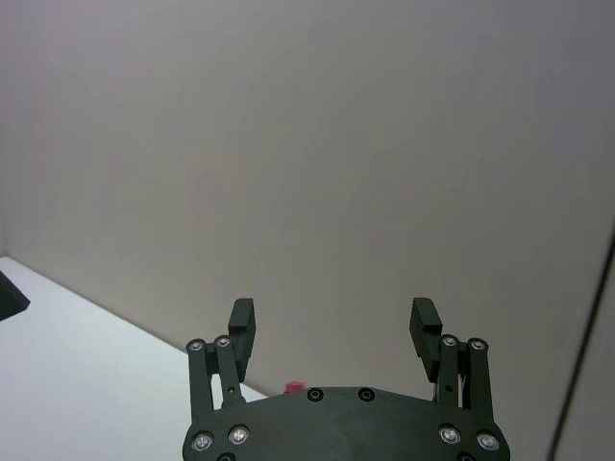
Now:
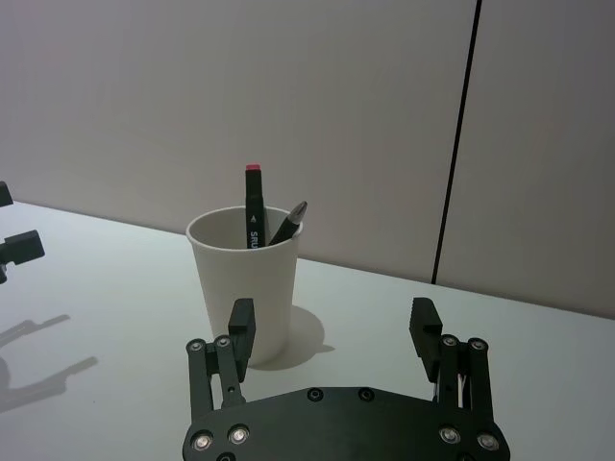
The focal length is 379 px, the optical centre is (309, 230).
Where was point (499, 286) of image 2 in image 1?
out of view
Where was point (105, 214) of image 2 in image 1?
[149, 325]
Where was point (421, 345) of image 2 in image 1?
on the gripper
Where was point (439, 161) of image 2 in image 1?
[551, 380]
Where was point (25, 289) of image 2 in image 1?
[37, 440]
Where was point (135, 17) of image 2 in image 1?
[200, 146]
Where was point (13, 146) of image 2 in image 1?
[79, 241]
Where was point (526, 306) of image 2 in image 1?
out of view
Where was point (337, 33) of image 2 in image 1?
[423, 200]
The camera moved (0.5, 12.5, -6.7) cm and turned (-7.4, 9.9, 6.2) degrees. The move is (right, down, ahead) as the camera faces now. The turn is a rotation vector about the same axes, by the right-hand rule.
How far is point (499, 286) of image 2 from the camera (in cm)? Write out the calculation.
In image 1: out of view, so can't triangulate
Depth ≈ 40.8 cm
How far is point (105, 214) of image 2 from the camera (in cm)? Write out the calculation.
In image 1: (149, 325)
Lens distortion: small
Corrected for the turn = (149, 325) rotated by (7.4, -9.9, -6.2) degrees = (81, 302)
Shift in y = 302 − 214 = 88 px
Pixels from centre = 302 − 230 = 72 px
Depth = (focal length × move down − pixels from centre × move ahead) ÷ shift = (379 × 12.5 − 72 × (-6.7)) ÷ 88 = (4737.5 − (-482.4)) ÷ 88 = 5219.9 ÷ 88 = 59.3 cm
